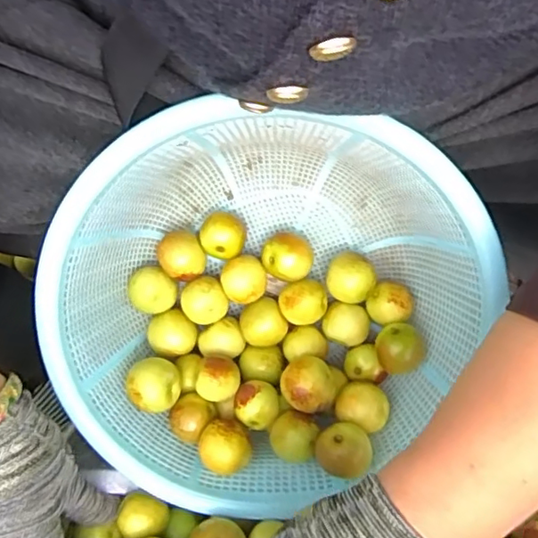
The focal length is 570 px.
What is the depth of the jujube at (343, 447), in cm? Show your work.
Edges: (314, 450), (372, 450)
Physical size ~ 3.9 cm
Apparent size = 372 - 314 = 58 px
Depth = focal length * physical size / apparent size = 570 * 3.9 / 58 = 38.3 cm
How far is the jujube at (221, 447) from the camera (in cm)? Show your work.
Edges: (224, 418), (224, 475)
Physical size ~ 3.8 cm
Apparent size = 475 - 418 = 57 px
Depth = focal length * physical size / apparent size = 570 * 3.8 / 57 = 38.0 cm
